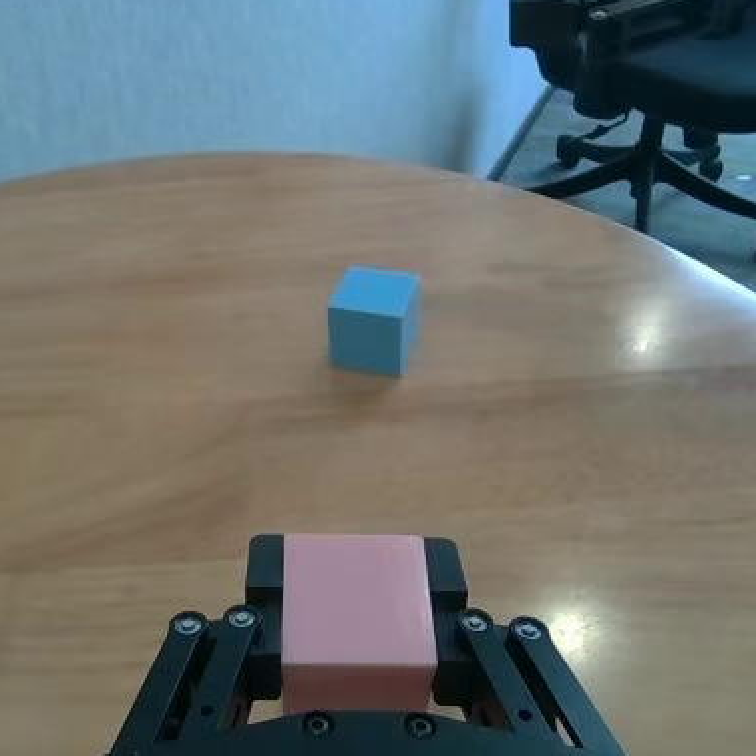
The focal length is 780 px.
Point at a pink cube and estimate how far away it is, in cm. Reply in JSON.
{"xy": [359, 613], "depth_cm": 14.5}
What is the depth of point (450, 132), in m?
1.564
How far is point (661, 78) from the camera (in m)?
1.408
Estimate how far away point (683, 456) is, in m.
0.272
